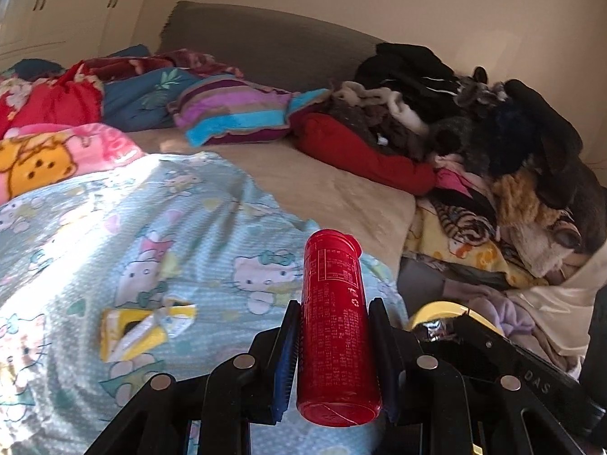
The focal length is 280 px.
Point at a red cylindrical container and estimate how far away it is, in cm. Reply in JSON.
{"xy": [336, 328], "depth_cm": 9.9}
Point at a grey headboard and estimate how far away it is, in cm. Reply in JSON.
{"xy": [265, 42], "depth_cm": 130.3}
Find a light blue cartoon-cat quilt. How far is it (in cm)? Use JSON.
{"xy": [106, 237], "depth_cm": 28.1}
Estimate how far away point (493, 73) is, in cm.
125.1
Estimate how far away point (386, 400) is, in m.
0.074
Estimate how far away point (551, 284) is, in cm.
80.5
